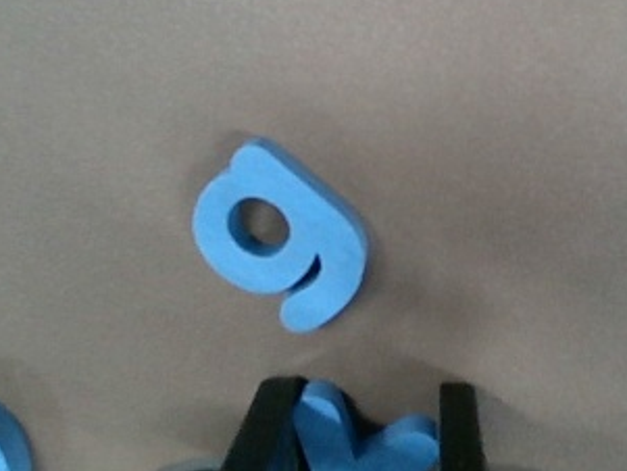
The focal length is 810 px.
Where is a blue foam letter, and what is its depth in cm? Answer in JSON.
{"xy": [319, 259], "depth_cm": 14.9}
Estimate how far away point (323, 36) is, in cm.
14.8
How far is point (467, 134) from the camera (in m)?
0.150
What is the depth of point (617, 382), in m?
0.156
